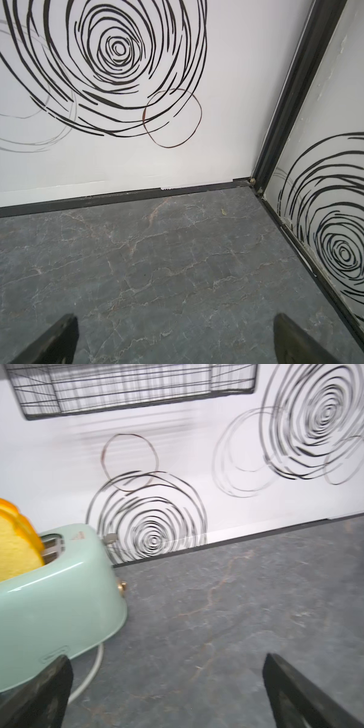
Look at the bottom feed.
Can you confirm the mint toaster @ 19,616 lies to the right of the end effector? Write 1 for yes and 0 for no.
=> 0
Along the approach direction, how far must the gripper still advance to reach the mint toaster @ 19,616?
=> 4.9 in
